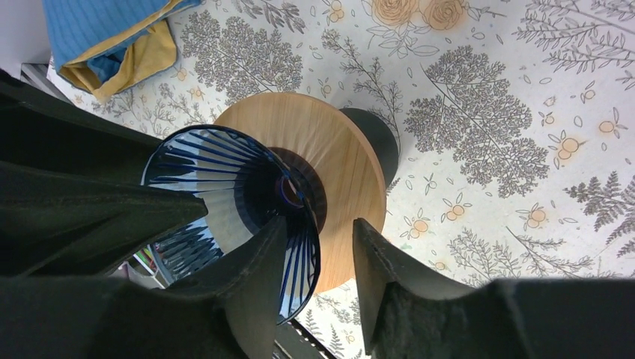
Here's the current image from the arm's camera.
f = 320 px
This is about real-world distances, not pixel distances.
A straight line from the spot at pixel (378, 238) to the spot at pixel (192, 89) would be 13.1 in long.
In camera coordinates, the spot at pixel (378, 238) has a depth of 4.3 in.
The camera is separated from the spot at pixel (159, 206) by 5.4 in.
